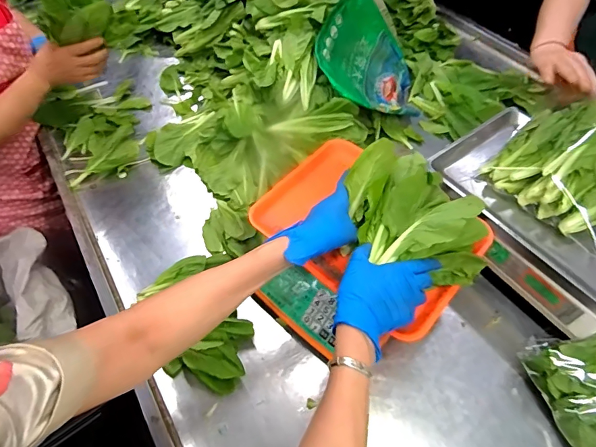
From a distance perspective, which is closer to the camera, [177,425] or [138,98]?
[177,425]

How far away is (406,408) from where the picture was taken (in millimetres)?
581

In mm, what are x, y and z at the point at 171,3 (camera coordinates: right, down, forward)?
(-349, -603, 1092)

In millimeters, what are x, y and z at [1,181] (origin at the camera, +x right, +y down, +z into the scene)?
(-647, -90, 855)

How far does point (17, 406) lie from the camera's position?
0.266 metres

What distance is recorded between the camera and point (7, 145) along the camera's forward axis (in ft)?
2.681

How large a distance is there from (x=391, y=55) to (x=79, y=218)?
0.743 meters

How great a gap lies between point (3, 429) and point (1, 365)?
0.136 feet

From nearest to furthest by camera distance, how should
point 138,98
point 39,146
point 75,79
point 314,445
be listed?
point 314,445
point 75,79
point 39,146
point 138,98

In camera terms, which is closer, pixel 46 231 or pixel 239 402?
pixel 239 402

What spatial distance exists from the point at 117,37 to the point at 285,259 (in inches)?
23.66

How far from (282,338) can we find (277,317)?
0.203m

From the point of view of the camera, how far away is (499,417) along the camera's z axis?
22.78 inches

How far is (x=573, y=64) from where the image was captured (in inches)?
28.65

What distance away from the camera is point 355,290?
47.0cm

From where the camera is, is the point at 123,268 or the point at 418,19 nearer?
the point at 123,268

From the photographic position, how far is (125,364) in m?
0.377

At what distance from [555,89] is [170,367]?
781 millimetres

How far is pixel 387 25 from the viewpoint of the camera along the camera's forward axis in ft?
2.955

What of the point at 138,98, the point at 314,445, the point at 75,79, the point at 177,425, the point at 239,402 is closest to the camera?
the point at 314,445

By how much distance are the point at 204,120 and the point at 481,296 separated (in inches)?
24.62

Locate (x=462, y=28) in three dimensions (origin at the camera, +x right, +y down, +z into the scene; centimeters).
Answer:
(45.2, -54.2, 113.7)

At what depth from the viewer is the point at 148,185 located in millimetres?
816
